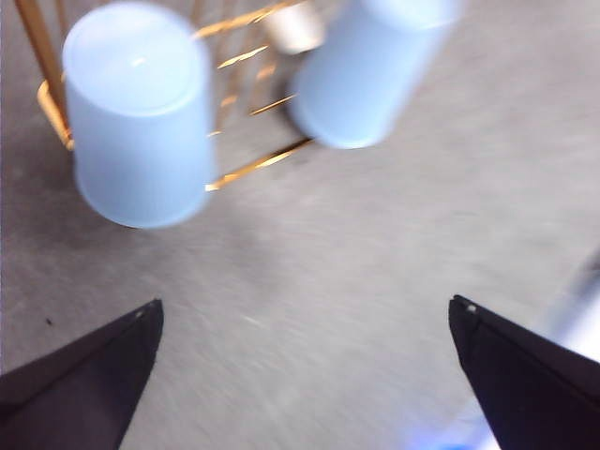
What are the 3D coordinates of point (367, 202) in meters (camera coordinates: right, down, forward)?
(0.054, -0.020, 0.373)

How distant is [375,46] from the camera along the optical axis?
0.829 ft

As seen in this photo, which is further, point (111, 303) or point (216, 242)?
point (216, 242)

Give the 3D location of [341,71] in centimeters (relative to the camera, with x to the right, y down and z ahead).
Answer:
(2.3, -10.0, 27.7)

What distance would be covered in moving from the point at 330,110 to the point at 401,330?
18.4 centimetres

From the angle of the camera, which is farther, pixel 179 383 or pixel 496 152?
pixel 496 152

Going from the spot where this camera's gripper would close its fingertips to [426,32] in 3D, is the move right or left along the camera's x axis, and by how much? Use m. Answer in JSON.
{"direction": "right", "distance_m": 0.068}

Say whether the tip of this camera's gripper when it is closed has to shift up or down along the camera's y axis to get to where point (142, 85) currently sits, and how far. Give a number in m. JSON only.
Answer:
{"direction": "up", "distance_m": 0.085}

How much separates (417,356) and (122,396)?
29.1 centimetres

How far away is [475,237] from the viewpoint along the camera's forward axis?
40.0 cm

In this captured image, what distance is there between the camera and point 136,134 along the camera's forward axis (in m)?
0.187

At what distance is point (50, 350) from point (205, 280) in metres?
0.105

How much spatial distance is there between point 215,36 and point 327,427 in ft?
1.089

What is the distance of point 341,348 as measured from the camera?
0.328 m

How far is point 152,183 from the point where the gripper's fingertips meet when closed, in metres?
0.133

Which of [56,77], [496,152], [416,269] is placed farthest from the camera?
[496,152]

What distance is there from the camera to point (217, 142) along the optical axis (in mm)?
347

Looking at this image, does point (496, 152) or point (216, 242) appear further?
point (496, 152)

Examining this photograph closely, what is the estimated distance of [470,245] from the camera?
39.5 cm

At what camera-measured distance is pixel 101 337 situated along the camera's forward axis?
0.323 ft

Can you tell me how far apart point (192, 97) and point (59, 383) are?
0.458 feet

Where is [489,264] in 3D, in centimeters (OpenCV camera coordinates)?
(16.9, 3.6, 39.6)

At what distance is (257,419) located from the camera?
29.5 cm

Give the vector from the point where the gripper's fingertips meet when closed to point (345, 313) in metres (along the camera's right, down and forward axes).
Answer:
(0.031, 0.043, 0.205)

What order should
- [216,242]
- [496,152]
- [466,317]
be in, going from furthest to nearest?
1. [496,152]
2. [216,242]
3. [466,317]

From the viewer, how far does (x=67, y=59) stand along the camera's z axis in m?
0.172

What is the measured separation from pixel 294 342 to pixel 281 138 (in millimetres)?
170
